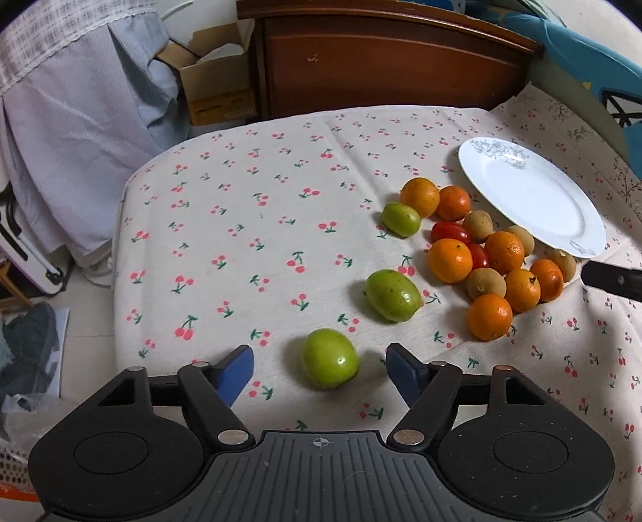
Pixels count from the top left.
breadth of the green fruit (centimeters)	2.9
the wooden headboard distance to camera (centimeters)	33.7
farther target (the cardboard box, the empty white plate)	cardboard box
